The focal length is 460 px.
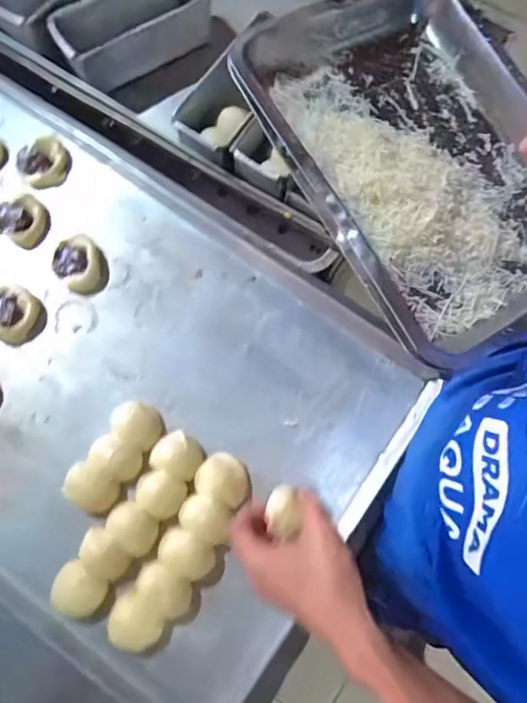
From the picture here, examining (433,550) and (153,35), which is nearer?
(433,550)

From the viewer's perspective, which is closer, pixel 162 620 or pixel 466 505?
pixel 466 505

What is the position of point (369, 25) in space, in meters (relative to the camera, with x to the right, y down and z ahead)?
(0.105, -0.321, 0.458)

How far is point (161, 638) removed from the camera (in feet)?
1.54

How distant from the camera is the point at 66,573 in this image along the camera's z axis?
1.520 ft

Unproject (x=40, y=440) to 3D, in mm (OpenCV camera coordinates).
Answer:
(-249, 100, 519)

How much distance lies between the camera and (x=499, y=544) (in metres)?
0.29

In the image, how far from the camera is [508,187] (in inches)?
18.01

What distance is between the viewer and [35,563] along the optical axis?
48.5 cm

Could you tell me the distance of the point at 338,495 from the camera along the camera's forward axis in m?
0.50

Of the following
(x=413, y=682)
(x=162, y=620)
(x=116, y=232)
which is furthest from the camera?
(x=116, y=232)

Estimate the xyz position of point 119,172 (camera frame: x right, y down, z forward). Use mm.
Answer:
(-186, -230, 599)

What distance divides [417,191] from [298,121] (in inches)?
4.94

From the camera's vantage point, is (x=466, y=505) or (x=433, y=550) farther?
(x=433, y=550)

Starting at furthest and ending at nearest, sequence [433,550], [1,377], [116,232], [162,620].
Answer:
[116,232], [1,377], [162,620], [433,550]

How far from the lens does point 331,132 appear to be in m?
0.43

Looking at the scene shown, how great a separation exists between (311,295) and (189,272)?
151mm

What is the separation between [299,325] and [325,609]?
30.8 centimetres

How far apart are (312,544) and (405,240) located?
26.6 centimetres

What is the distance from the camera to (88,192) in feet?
1.96

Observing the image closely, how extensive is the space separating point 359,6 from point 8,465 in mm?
591

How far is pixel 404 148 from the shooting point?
439 millimetres

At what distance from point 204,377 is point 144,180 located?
0.26 m
